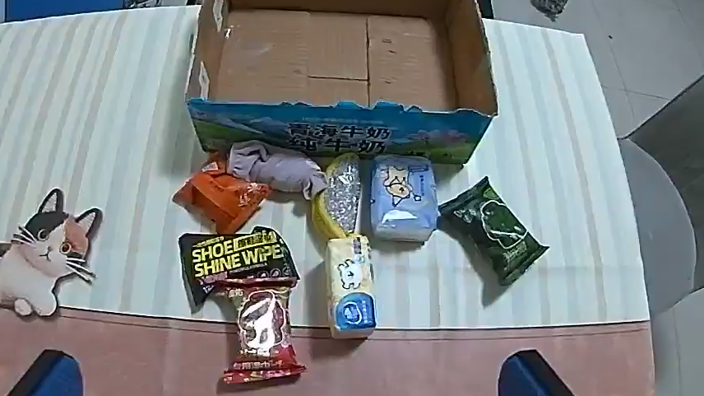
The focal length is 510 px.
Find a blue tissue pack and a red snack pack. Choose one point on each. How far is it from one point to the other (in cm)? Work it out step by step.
Blue tissue pack: at (402, 196), depth: about 55.2 cm
Red snack pack: at (261, 329), depth: about 50.3 cm
Difference across the image: about 20.5 cm
Depth difference = 55.2 - 50.3 = 4.9 cm
Total distance = sqrt(difference across the image^2 + depth difference^2) = sqrt(20.5^2 + 4.9^2) = 21.1 cm
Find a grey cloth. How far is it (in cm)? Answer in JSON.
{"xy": [279, 171], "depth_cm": 56.0}
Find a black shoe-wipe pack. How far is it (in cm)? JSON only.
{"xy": [238, 260], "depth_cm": 53.0}
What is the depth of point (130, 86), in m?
0.657
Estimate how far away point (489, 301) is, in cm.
53.2
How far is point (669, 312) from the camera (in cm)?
118.2
